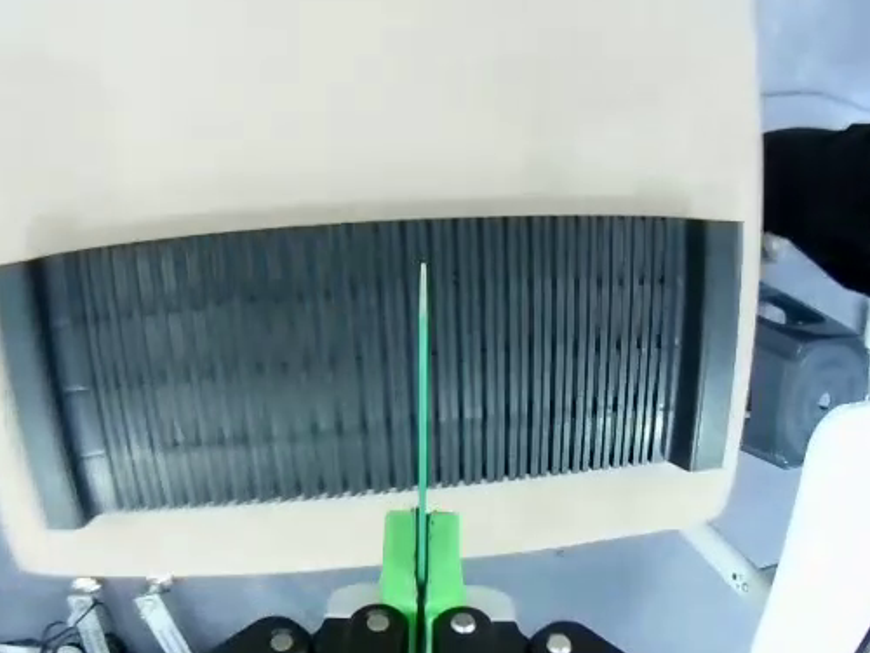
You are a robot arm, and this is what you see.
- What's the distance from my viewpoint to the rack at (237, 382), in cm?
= 37.8
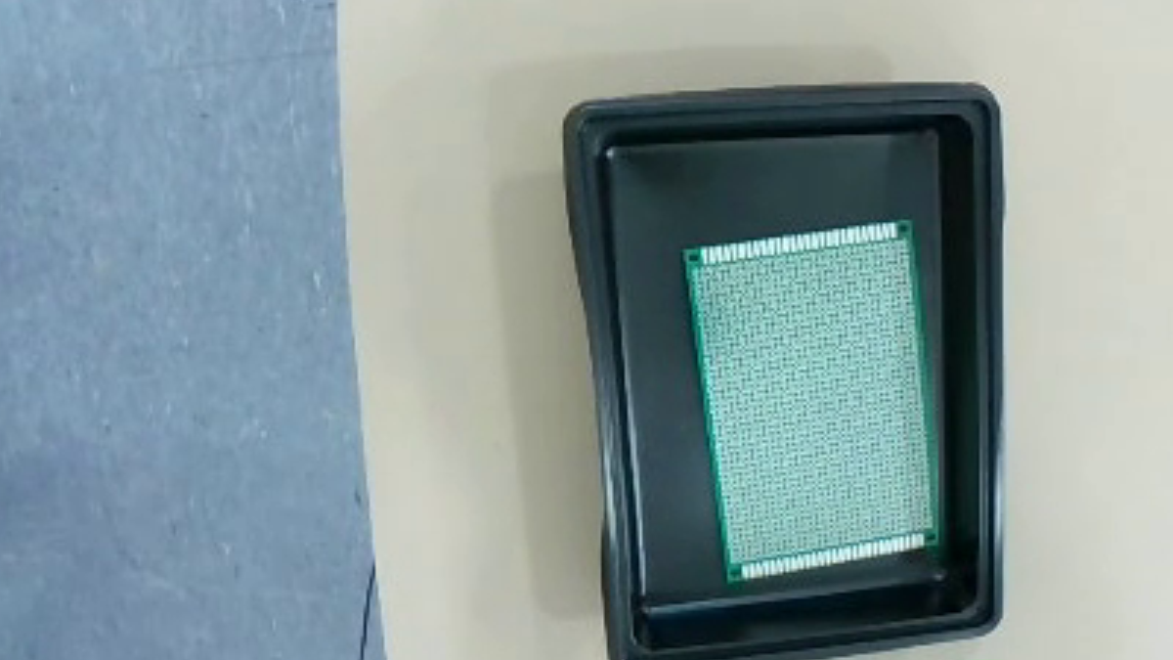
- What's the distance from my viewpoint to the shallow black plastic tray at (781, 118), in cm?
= 31.8
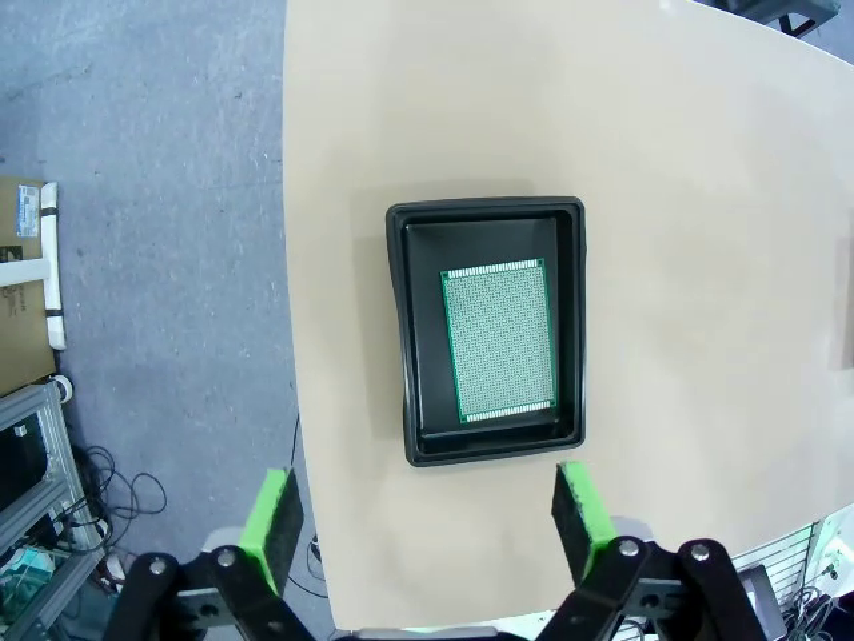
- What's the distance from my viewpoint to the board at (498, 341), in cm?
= 36.1
